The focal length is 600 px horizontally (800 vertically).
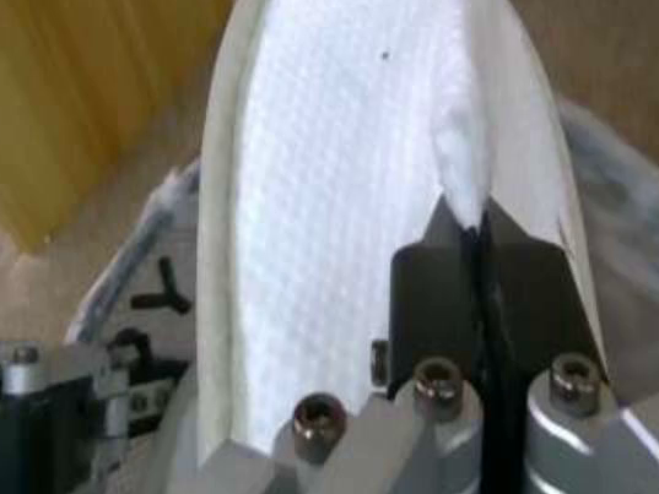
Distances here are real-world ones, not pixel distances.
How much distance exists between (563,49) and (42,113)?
23.25 inches

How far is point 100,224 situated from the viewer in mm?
683

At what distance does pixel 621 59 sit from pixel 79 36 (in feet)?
2.040

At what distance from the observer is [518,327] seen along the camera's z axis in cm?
10.2

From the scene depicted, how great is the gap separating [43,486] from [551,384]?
168 millimetres

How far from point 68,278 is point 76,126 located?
165 mm

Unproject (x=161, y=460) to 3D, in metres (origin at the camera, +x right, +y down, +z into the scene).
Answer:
(-0.062, 0.060, 0.236)

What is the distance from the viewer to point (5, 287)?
65.7cm

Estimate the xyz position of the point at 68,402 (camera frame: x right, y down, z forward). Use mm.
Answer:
(-83, 38, 207)

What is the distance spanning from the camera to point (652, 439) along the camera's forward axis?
0.238 feet

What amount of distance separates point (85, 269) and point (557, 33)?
562 millimetres

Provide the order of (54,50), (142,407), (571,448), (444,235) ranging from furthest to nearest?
(54,50) > (142,407) > (444,235) > (571,448)

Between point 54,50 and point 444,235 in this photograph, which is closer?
point 444,235

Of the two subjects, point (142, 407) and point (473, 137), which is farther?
point (142, 407)

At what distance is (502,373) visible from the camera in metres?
0.100

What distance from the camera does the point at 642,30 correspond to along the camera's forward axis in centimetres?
65.7

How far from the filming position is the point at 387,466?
7.6 cm

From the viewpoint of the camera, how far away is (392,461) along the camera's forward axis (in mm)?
77

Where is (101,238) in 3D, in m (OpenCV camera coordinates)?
(-0.239, -0.007, 0.674)

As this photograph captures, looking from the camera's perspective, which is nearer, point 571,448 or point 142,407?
point 571,448

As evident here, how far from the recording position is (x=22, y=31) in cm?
66.3

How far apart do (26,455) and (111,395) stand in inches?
1.43

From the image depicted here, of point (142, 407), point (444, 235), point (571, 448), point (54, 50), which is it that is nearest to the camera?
point (571, 448)
